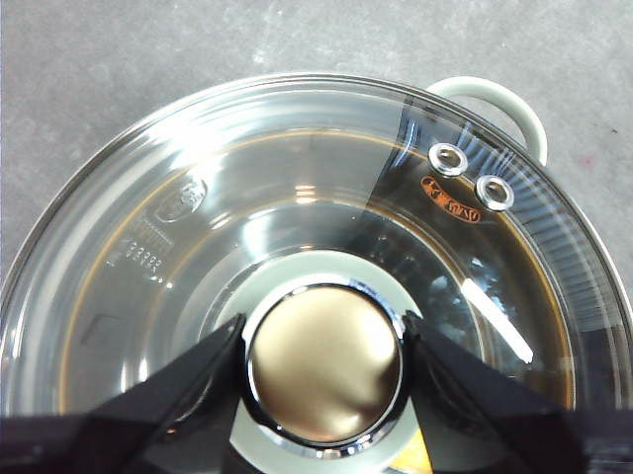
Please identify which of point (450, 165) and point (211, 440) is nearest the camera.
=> Looks like point (211, 440).
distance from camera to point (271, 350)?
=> I'd estimate 10.1 centimetres.
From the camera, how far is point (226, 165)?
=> The camera is 18.3 centimetres from point (226, 165).
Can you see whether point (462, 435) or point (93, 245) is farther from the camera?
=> Point (93, 245), I'd say.
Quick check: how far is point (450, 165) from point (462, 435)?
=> Approximately 14.6 centimetres.
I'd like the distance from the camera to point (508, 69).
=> It's roughly 36.6 centimetres from the lens.
